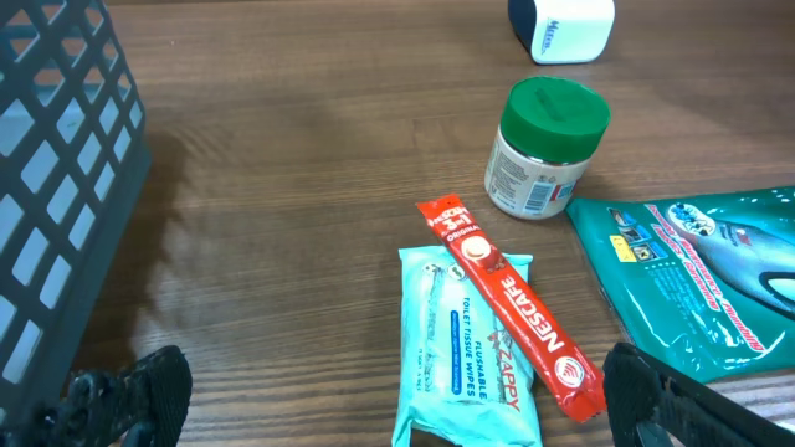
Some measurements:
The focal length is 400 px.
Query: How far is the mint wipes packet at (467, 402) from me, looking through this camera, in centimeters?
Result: That's 18.8 centimeters.
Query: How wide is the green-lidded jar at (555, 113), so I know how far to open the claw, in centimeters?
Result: Somewhere near 6.1 centimeters.
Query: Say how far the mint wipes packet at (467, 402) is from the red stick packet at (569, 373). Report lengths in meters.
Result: It's about 0.054 meters.
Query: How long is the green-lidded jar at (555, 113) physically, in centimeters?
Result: My estimate is 10.0 centimeters.
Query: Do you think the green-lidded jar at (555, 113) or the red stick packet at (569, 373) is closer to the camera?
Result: The red stick packet is nearer.
